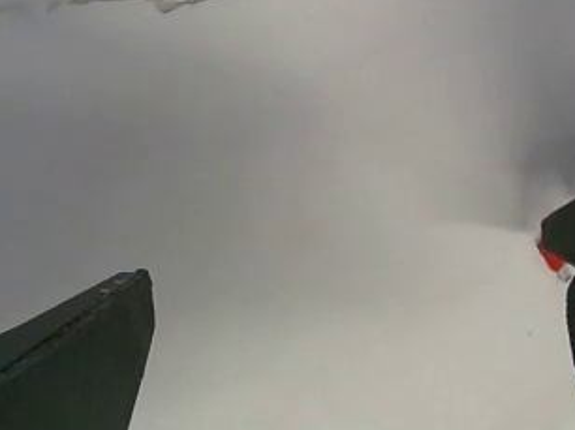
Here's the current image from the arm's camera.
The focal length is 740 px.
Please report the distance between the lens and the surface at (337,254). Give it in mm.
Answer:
The surface at (337,254) has a depth from the camera of 226 mm.
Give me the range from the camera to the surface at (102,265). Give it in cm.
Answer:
From where the picture was taken, the surface at (102,265) is about 19.5 cm away.
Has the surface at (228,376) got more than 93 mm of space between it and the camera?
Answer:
yes
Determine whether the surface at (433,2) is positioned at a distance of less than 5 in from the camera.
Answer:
no
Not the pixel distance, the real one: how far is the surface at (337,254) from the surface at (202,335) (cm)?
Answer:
From the surface at (337,254) to the surface at (202,335) it is 4.9 cm.
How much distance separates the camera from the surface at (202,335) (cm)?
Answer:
Along the camera's viewing axis, the surface at (202,335) is 20.4 cm out.
